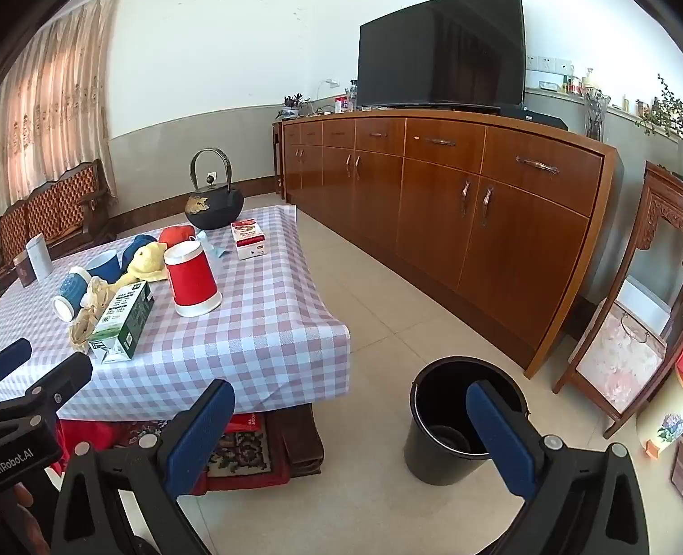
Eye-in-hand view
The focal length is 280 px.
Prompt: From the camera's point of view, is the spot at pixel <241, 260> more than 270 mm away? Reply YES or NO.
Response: YES

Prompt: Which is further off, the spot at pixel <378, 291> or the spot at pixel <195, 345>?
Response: spot at pixel <378, 291>

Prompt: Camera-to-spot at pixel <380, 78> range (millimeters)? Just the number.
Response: 1361

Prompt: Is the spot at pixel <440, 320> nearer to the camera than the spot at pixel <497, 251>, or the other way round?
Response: spot at pixel <497, 251>

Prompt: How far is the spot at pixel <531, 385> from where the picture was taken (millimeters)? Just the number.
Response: 705

